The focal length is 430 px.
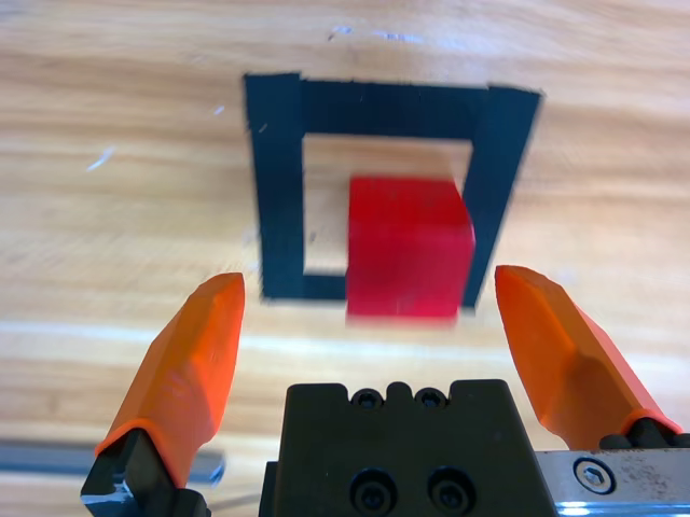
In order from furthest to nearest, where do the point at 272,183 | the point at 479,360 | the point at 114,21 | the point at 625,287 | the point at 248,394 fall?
the point at 248,394, the point at 479,360, the point at 625,287, the point at 272,183, the point at 114,21

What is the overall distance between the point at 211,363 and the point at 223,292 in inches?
0.88

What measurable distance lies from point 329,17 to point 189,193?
0.085 m

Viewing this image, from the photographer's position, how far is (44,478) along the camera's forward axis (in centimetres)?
31.8

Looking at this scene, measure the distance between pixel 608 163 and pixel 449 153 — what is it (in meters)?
0.060

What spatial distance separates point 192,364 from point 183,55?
104 mm

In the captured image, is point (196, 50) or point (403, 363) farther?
point (403, 363)

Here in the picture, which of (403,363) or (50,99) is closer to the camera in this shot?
(50,99)

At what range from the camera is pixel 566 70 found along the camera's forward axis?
13.9 centimetres

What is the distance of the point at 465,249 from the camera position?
0.436 ft

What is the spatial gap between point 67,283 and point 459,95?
0.194m

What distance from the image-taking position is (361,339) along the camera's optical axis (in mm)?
217

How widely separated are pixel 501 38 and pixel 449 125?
3.1cm

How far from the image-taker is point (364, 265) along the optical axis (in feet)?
0.449

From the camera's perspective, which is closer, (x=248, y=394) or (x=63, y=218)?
(x=63, y=218)

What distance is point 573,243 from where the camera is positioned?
0.179m

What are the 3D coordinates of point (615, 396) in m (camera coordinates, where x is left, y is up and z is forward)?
(-0.056, -0.028, 0.087)

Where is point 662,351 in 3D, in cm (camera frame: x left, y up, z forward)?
(-16.4, -4.6, 21.6)

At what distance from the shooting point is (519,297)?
123 mm

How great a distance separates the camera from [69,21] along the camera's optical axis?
13.5 centimetres

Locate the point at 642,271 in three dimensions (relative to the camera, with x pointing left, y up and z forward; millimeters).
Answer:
(-132, -5, 186)

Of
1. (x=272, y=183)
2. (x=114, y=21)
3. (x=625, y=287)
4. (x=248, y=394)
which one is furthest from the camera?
(x=248, y=394)

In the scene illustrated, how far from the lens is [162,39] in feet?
0.451
